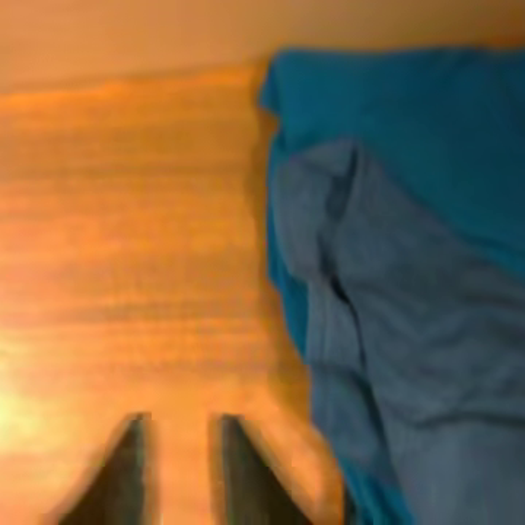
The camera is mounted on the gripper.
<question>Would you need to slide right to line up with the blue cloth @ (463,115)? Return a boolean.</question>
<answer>true</answer>
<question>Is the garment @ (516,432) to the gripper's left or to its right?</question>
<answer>From what I can see, right.</answer>
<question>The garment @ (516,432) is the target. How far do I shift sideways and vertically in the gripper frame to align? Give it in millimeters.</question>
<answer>It's 190 mm right and 136 mm down in the gripper's frame.</answer>
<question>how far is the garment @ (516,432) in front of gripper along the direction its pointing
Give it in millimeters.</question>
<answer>140 mm more.</answer>
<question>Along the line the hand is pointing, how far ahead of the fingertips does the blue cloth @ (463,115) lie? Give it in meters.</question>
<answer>That'd be 0.326 m.</answer>
